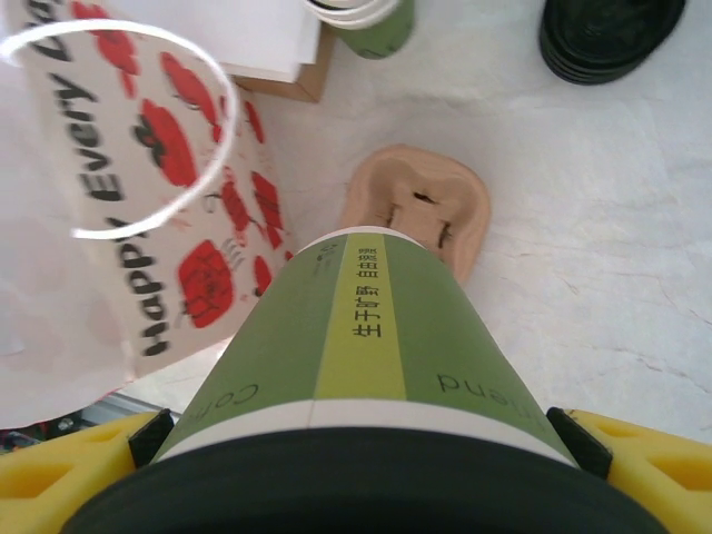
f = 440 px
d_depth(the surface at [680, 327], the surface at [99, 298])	17.4 centimeters
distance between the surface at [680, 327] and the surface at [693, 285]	3.6 centimeters
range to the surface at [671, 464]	6.9 centimeters
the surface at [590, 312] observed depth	37.5 centimeters
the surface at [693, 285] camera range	35.4 centimeters
